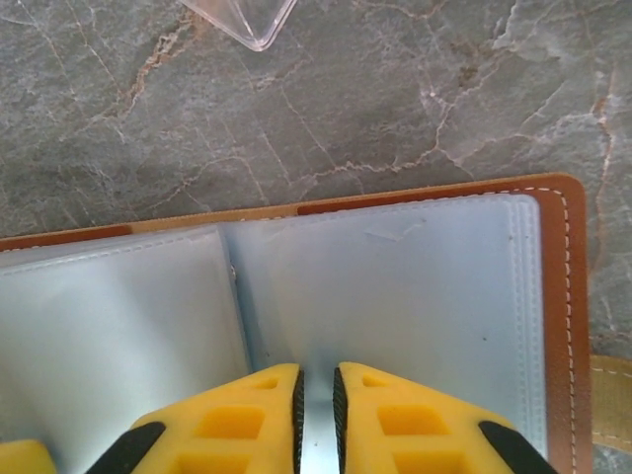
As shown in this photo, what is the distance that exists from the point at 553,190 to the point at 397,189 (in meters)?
0.03

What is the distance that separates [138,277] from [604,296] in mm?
104

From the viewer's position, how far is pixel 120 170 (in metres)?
0.10

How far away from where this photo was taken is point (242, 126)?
3.53 inches

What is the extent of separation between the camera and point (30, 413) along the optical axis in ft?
0.32

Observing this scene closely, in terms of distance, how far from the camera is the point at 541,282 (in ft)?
0.27

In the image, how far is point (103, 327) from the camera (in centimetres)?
9.0

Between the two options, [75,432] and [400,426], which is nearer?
[400,426]

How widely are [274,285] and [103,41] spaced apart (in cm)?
7.1

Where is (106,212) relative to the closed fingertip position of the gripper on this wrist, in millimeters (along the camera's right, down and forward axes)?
(-56, -41, 6)

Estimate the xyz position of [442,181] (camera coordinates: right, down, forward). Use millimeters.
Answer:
(27, -12, 84)

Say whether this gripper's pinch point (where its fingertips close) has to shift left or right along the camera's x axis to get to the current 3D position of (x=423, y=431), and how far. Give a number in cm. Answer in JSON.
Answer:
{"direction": "right", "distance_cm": 1.9}

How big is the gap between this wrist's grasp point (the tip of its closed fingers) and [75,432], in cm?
6.4

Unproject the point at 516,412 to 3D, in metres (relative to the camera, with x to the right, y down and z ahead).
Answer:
(0.045, 0.041, 0.087)

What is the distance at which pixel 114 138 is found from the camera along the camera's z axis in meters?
0.10

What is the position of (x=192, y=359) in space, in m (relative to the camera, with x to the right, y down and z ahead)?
(-0.030, 0.030, 0.091)

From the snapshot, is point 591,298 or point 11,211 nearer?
point 591,298

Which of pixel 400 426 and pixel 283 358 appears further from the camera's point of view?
pixel 283 358

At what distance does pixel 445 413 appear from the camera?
67 millimetres

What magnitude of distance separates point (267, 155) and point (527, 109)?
5.7cm

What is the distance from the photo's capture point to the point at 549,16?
0.07m

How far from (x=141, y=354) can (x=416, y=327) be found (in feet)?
0.21

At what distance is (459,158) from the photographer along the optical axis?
0.08 metres

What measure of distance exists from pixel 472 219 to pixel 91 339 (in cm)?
9.1

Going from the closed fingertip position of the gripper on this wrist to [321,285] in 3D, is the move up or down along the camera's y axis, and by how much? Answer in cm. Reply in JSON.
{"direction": "up", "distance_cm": 2.3}
